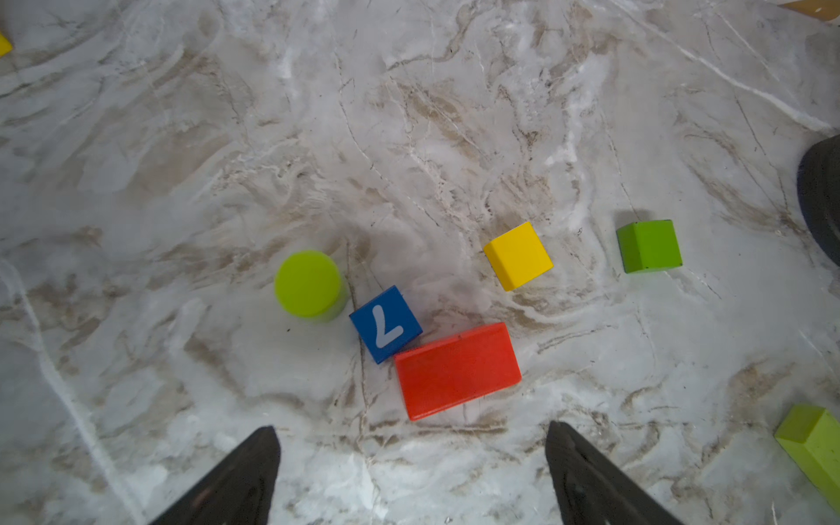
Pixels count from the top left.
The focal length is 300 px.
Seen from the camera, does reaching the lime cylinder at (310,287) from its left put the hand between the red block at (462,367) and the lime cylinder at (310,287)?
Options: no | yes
no

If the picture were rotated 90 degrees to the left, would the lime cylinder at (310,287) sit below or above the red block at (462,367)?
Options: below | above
below

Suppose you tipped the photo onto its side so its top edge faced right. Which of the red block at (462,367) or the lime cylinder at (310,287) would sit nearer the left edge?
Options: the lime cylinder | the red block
the red block

